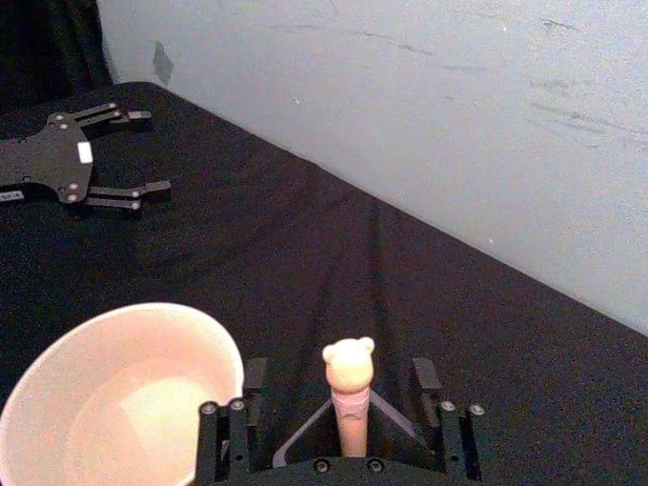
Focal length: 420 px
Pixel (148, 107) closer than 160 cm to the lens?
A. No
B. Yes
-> B
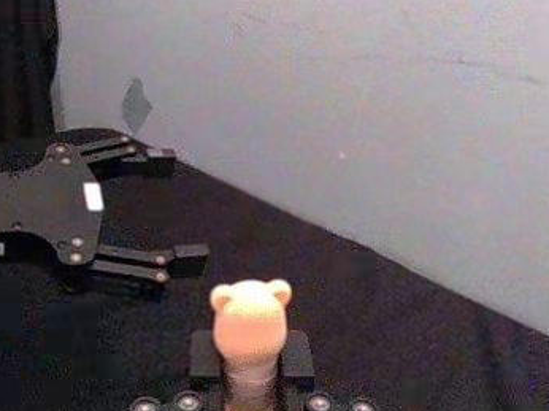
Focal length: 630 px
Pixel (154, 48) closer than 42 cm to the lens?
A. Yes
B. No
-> B
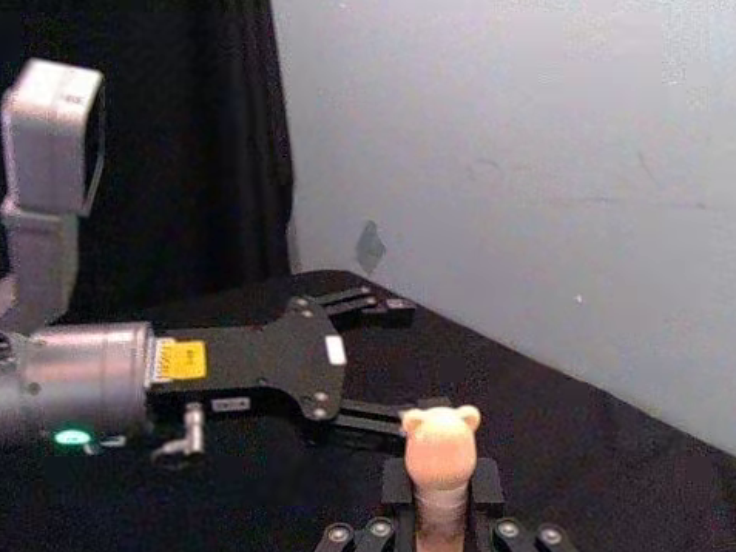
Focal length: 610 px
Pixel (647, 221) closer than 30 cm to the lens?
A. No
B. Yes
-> A
